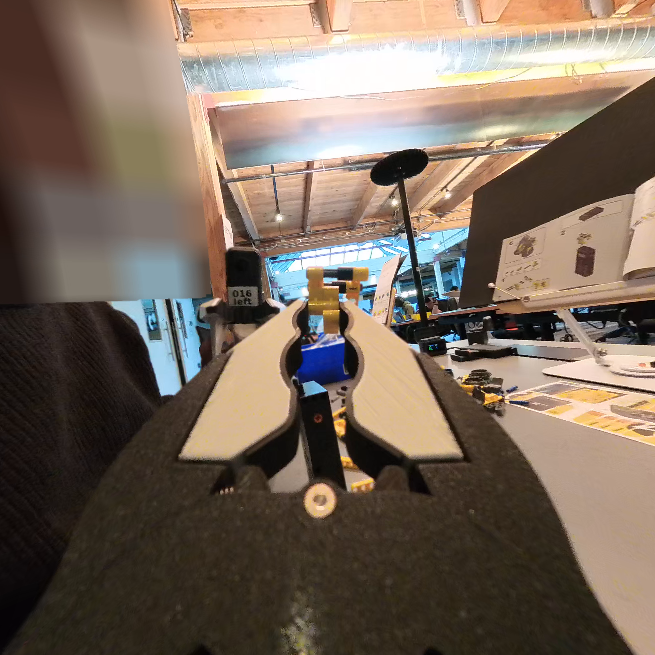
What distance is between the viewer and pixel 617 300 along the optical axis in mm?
362

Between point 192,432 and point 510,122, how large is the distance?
402.3cm

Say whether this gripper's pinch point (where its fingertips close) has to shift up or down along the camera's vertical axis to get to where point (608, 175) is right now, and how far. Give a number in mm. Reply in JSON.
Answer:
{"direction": "up", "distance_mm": 202}

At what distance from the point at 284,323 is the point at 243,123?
9.648 feet

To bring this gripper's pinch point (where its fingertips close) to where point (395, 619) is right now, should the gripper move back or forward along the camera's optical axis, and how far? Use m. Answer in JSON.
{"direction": "back", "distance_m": 0.114}

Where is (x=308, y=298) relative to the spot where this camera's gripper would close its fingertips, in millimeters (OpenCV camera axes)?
(-9, 0, -15)

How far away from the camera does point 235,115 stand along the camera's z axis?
2.352 metres

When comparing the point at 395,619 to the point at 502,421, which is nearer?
the point at 395,619

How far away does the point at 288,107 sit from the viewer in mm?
2373

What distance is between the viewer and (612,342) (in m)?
3.080

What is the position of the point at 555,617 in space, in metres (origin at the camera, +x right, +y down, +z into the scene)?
(0.033, 0.042, 0.039)

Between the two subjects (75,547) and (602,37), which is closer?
(75,547)

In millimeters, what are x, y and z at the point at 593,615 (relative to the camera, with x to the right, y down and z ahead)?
(41, 44, 42)

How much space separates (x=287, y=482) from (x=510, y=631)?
0.290 metres

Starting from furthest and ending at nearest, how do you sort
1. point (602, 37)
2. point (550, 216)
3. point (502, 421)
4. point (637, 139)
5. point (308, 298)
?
point (602, 37)
point (550, 216)
point (637, 139)
point (502, 421)
point (308, 298)

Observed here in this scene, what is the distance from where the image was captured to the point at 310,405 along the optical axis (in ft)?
0.718

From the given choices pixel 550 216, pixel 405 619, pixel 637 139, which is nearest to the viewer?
pixel 405 619

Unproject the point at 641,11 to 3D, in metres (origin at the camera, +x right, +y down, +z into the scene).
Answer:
(2.939, -2.955, 2.569)

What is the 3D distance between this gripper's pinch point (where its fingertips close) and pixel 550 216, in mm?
508

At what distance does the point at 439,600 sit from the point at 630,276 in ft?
1.569

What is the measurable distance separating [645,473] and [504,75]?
135.75 inches

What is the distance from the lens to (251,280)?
1.192ft

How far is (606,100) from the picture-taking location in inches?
114.92

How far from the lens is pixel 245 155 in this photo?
96.46 inches

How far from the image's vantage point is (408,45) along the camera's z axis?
6.336 ft

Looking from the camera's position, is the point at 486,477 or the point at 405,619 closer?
the point at 405,619

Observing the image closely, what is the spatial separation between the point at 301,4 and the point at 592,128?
9.630 ft
